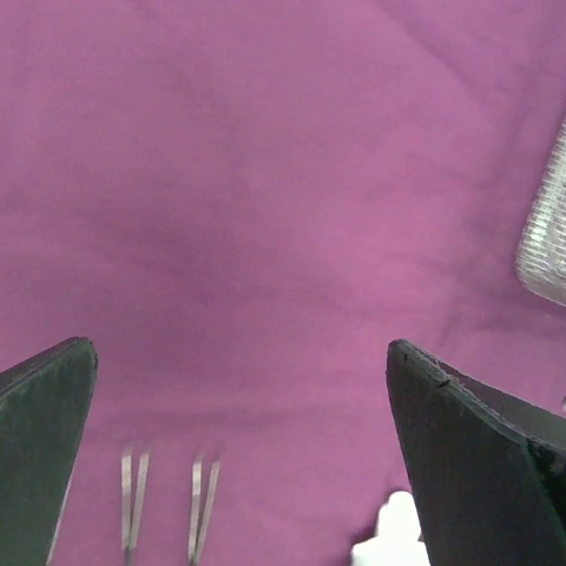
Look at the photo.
<question>What's the spacing between the jaw tips and the cloth at x=231, y=212? Roughly is fine.</question>
<answer>6 inches</answer>
